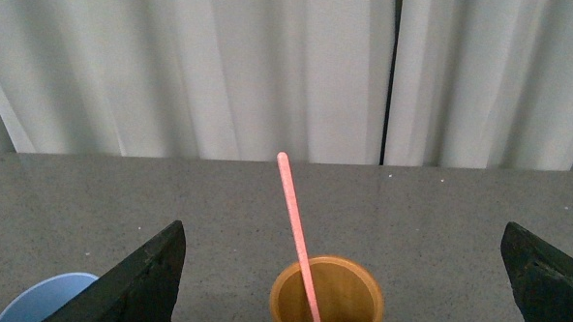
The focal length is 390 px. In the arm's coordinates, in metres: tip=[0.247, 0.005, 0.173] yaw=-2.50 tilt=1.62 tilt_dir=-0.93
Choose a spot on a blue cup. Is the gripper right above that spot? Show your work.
Blue cup: at (45, 298)
Where the gripper would land: below the picture
Gap right in the picture ≈ -0.224 m
Gap up in the picture ≈ 0.140 m
Picture right, in the arm's axes = (cos(yaw), sin(yaw)) = (cos(-2.50), sin(-2.50)) = (-0.801, -0.598)
Picture up, in the arm's axes = (-sin(yaw), cos(yaw)) = (0.598, -0.801)
Move = gap right · picture right + gap up · picture up = -0.224 · (-0.801, -0.598) + 0.140 · (0.598, -0.801) = (0.263, 0.022) m
Goal = tip + move = (0.247, 0.005) + (0.263, 0.022) = (0.510, 0.027) m
Distance to move = √(0.263² + 0.022²) = 0.264 m
Lined up (within 0.02 m)? 0.264 ≥ 0.02, so no
